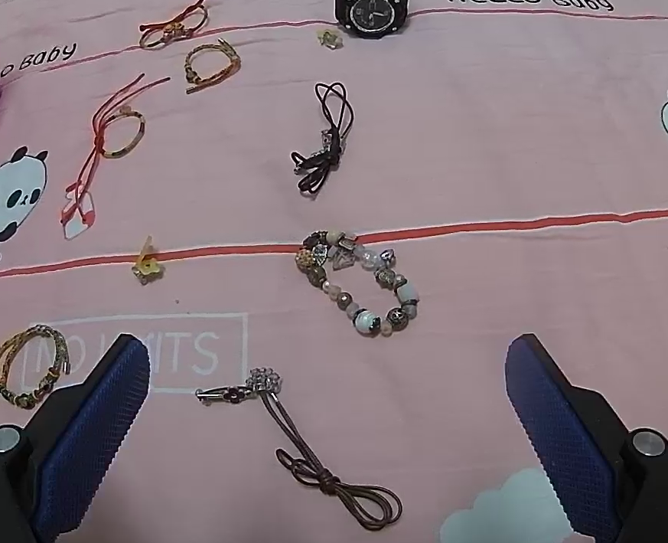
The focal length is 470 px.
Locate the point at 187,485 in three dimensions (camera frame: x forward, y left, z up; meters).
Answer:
(0.222, 0.076, -0.114)

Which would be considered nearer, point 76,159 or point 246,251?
point 246,251

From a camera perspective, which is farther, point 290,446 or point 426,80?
point 426,80

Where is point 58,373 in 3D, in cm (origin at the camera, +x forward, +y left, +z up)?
(25.2, 17.0, -6.7)

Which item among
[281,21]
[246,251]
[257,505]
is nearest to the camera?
[257,505]

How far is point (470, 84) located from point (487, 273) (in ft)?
0.546

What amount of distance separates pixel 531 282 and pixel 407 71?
199mm

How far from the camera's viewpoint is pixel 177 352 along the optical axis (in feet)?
0.831

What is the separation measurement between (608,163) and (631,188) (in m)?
0.025

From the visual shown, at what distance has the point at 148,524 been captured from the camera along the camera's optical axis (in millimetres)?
213

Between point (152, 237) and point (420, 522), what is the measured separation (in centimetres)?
23.2

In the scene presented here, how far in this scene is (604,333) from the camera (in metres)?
0.236

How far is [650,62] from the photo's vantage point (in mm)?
344

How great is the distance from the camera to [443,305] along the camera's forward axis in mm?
254

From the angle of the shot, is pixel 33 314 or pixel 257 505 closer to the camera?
pixel 257 505

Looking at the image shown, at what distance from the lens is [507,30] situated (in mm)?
369

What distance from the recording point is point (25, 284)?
28.2 cm

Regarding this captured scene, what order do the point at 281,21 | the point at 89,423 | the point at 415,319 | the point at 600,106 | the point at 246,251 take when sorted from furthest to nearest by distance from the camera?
1. the point at 281,21
2. the point at 600,106
3. the point at 246,251
4. the point at 415,319
5. the point at 89,423

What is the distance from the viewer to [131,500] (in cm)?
21.9

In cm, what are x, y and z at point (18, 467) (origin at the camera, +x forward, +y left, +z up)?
(6.4, 5.4, -3.6)

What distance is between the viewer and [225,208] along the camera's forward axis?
0.296 metres

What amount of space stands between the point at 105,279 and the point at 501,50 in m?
0.359

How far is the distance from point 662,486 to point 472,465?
0.559ft
